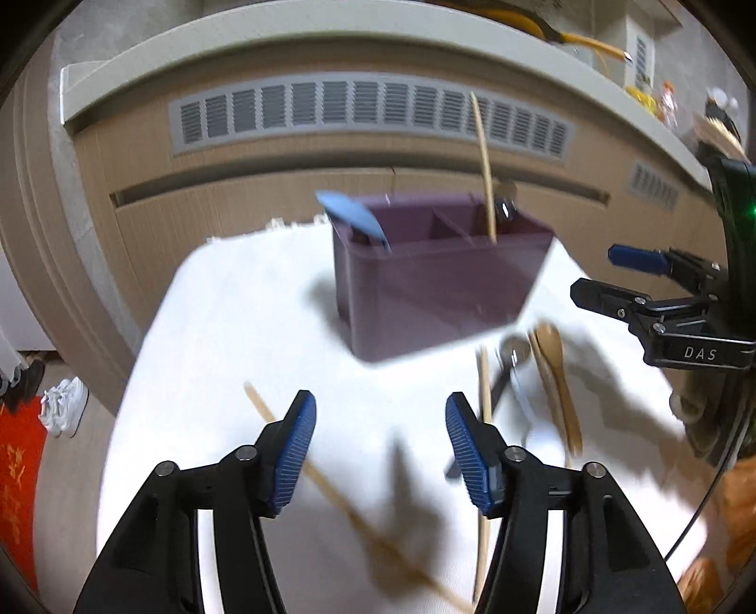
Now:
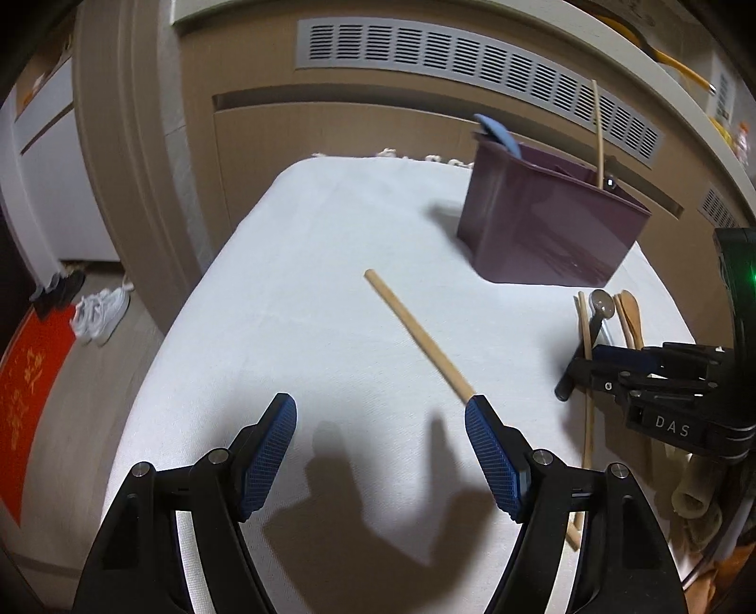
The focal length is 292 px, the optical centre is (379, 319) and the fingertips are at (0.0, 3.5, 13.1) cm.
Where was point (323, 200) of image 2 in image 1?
[215, 298]
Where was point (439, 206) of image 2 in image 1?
[323, 281]
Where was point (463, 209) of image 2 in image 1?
[336, 289]
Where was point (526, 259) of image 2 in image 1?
[413, 320]
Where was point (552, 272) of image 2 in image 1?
[447, 326]
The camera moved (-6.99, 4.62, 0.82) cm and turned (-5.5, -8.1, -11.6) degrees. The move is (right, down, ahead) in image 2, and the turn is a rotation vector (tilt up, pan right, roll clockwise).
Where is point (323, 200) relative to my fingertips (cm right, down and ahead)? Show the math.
Match in image 1: (215, 298)
Lens distortion: too large to triangulate
Estimated depth ≈ 28.3 cm
Right of the camera ≈ -5.8 cm
Down from the camera ≈ -12.4 cm
From the fingertips = (right, down, depth) - fingertips = (-5.8, -12.4, 28.3) - (0.0, 3.5, 13.1) = (-5.8, -15.9, 15.2) cm
If I closed now, would that point be between the fingertips? no
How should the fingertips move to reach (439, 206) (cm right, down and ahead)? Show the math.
Match in image 1: (323, 281)
Lens distortion: too large to triangulate
Estimated depth ≈ 30.0 cm
Right of the camera ≈ 6.7 cm
Down from the camera ≈ -12.4 cm
From the fingertips = (right, down, depth) - fingertips = (6.7, -12.4, 30.0) - (0.0, 3.5, 13.1) = (6.7, -15.9, 16.9) cm
If I closed now, would that point be between the fingertips? no
